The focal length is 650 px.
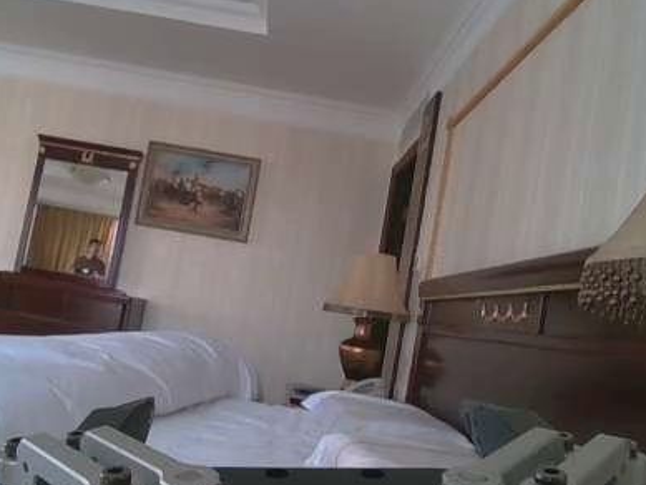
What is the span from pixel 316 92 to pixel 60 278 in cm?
213.9

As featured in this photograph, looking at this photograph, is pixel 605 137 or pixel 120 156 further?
pixel 120 156

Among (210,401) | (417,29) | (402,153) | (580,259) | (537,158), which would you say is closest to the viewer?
(580,259)

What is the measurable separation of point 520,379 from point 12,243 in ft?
12.28

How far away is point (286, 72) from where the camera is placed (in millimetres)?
4181

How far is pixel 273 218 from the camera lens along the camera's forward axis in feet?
14.72

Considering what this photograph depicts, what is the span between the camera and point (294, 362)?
4.38 meters

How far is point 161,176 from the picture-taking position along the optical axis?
4448 millimetres

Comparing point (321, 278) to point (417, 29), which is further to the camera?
point (321, 278)

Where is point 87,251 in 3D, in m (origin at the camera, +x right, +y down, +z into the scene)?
(-1.603, 0.062, 4.326)

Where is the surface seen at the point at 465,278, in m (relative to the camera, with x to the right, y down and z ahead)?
(0.481, 0.123, 2.248)

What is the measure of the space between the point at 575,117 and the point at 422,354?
1.27 metres

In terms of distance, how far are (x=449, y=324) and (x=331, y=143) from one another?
2.45 meters

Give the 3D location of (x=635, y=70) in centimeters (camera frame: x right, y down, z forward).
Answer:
(67.1, -37.0, 145.7)

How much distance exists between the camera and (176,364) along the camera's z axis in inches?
76.89

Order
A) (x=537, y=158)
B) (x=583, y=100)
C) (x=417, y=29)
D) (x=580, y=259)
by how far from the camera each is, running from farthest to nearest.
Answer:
(x=417, y=29) → (x=537, y=158) → (x=583, y=100) → (x=580, y=259)

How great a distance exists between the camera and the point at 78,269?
4.31m

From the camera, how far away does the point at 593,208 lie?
1.53 metres

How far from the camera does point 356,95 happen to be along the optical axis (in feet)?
14.46

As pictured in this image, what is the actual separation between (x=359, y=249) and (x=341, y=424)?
102.64 inches

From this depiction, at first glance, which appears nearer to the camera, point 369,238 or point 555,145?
point 555,145

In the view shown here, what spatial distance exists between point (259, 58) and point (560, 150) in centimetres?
261.6

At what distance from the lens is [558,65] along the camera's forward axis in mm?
1915
